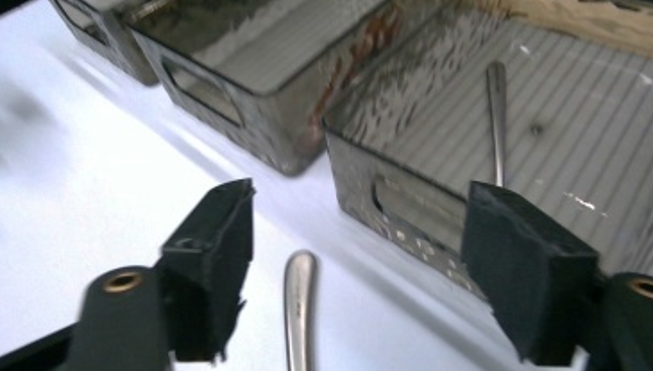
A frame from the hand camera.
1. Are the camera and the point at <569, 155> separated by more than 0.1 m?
yes
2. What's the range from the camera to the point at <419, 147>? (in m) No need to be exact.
approx. 0.27 m
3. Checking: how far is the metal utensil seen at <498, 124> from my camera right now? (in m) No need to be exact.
approx. 0.27 m
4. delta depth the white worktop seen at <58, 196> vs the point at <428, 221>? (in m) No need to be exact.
approx. 0.09 m
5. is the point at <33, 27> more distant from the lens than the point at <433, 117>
yes
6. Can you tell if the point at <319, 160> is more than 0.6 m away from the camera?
no
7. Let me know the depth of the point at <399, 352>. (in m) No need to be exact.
approx. 0.20 m
